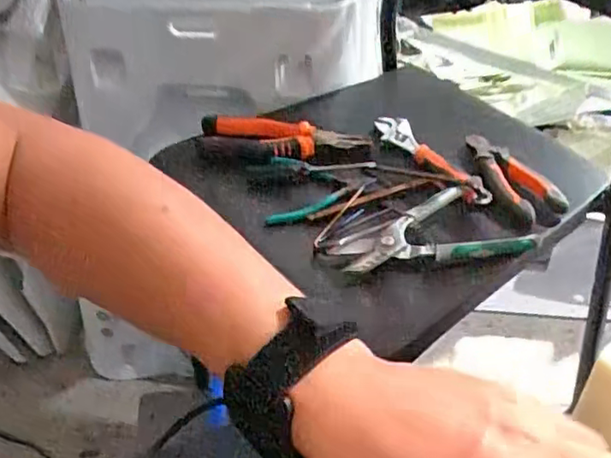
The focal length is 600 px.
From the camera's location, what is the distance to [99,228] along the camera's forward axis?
0.993 ft

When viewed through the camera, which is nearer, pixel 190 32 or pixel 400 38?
pixel 190 32

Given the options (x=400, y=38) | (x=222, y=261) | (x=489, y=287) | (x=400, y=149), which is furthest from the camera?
(x=400, y=38)

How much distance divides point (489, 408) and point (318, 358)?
70 millimetres

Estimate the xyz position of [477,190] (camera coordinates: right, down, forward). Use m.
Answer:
(0.177, -0.039, 0.625)

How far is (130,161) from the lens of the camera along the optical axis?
319mm

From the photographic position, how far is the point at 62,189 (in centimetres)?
30.5

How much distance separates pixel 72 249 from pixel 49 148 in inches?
2.07

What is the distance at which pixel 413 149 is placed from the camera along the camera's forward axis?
2.375 feet

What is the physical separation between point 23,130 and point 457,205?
443 millimetres

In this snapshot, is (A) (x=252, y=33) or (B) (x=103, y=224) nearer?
(B) (x=103, y=224)

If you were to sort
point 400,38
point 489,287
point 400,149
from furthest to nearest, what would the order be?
point 400,38 → point 400,149 → point 489,287

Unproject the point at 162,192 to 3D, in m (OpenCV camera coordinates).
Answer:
(-0.073, -0.018, 0.306)

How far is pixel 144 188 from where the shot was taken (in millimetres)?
307

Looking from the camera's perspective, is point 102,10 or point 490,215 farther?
point 102,10

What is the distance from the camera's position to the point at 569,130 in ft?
3.517

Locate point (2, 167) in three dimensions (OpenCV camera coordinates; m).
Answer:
(-0.151, -0.031, 0.302)

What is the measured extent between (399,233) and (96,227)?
32.9 centimetres

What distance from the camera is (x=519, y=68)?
1.094 m

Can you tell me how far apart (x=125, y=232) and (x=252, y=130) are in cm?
41.1

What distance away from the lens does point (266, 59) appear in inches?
32.68

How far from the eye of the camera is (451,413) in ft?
0.773

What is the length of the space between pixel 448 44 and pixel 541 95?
232 millimetres
